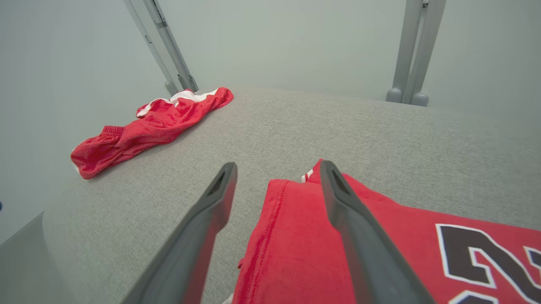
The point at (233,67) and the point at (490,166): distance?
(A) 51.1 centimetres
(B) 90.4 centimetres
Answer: B
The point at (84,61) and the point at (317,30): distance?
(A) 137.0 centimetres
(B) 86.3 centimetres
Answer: B
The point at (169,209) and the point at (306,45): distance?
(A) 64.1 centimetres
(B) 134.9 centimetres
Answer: A
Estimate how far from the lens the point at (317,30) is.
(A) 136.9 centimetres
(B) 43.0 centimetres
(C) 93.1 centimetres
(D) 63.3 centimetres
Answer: D
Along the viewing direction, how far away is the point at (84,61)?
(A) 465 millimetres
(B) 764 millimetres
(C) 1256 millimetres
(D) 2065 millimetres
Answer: B
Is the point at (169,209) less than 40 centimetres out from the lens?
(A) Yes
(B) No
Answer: A
